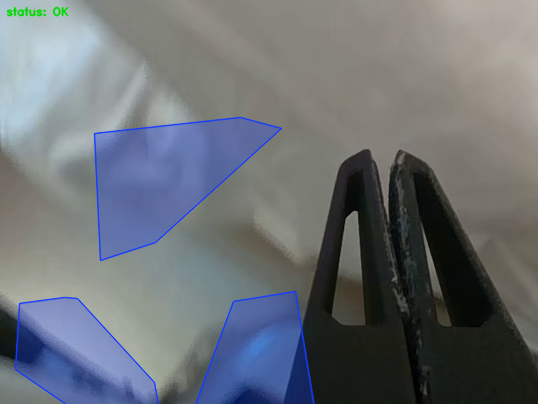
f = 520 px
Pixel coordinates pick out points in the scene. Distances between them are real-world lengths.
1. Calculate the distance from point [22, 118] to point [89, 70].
8.5cm or so.
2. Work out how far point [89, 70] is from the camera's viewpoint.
Approximately 58.9cm.
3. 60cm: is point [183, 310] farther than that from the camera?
Yes.
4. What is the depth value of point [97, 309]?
Somewhere near 137.5cm.
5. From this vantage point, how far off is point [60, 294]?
Approximately 147.6cm.
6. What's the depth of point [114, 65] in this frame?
Depth: 59.0cm.
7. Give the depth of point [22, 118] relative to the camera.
Looks like 59.2cm.
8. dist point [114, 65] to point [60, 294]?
I get 104.0cm.
